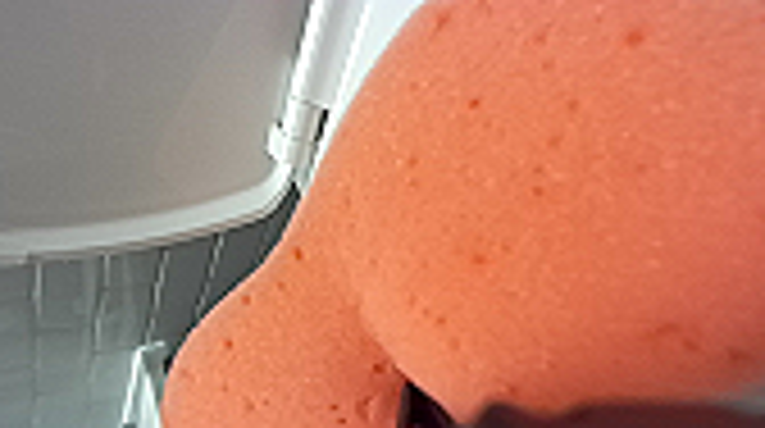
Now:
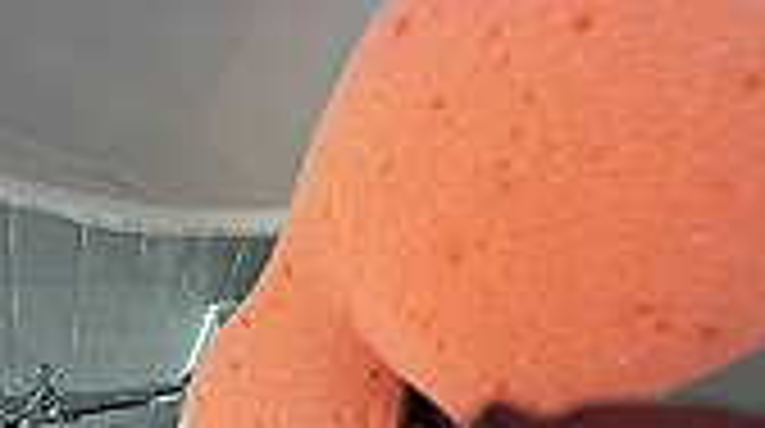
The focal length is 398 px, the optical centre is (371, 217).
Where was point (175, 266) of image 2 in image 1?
[84, 311]
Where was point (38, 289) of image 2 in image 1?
out of view
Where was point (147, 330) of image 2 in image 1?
[66, 387]
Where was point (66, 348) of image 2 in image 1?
out of view
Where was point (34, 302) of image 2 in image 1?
out of view
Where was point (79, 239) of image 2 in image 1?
out of view
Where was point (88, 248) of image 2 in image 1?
out of view
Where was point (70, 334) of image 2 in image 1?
out of view
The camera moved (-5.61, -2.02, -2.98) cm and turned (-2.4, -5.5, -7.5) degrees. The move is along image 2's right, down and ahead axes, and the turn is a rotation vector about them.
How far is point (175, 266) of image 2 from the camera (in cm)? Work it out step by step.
Same point in image 1: (84, 311)
Lens distortion: small
With the camera's turn undone = (84, 311) rotated by (2.4, 5.5, 7.5) degrees = (132, 255)
Disparity in x = 132 - 175 = -43 px
Pixels from centre = 132 - 371 = -239 px
Depth = (focal length × move right - pixels from centre × move ahead) / disparity = (398 × (-5.61) - (-239) × (-2.98)) / (-43) = (-2232.78 - 712.22) / (-43) = -2945 / (-43) = 68.5 cm
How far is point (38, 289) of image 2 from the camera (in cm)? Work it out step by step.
Same point in image 1: out of view, so can't triangulate
Depth by eye ≈ 61.4 cm
